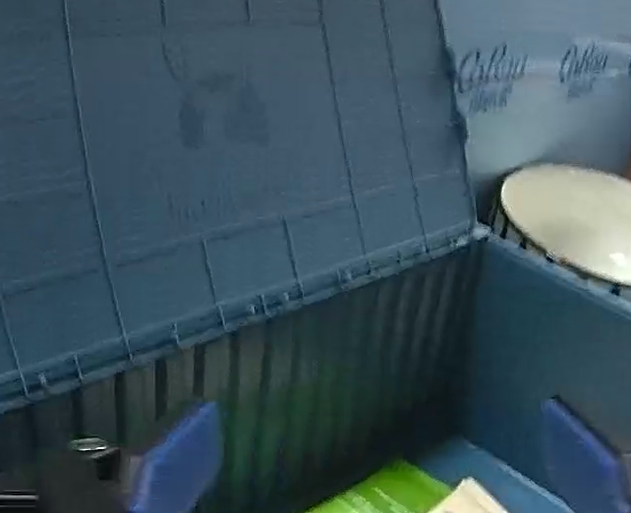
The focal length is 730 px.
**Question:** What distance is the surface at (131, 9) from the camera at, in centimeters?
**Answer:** The depth is 17.8cm.

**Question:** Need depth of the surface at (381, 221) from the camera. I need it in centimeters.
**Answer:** Its depth is about 23.6cm.

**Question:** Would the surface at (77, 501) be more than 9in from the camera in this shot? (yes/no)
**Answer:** No

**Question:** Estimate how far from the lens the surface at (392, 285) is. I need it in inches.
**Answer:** Roughly 9.6in from the viewpoint.

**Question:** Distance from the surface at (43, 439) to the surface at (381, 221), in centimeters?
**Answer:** Straight line: 12.5cm.

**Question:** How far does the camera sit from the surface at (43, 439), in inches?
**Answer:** About 6.6in.

